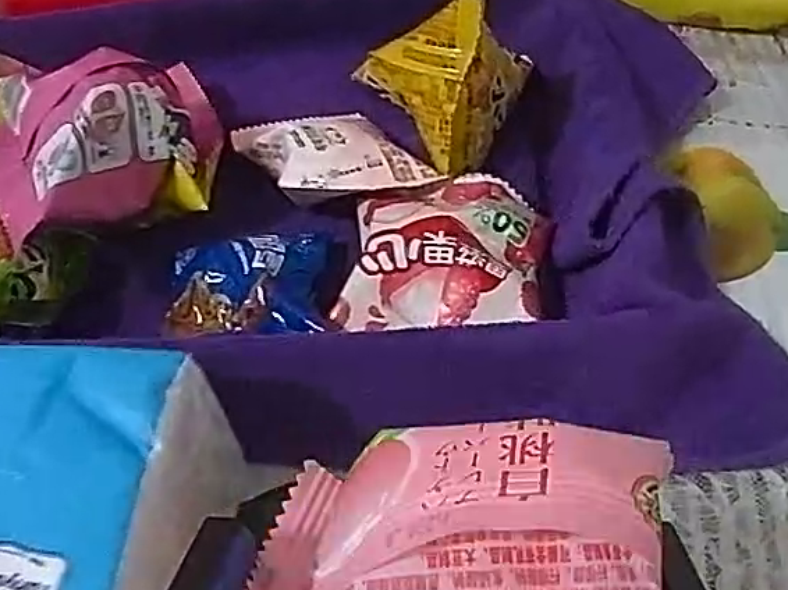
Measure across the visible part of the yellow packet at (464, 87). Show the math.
Actual span ≈ 4.5 cm
Edge pixels: (412, 29), (500, 126)
Span in the image = √((500 − 412)² + (126 − 29)²) = 131 px
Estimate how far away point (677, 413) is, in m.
0.214
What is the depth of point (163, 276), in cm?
27.1
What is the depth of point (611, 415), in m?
0.211
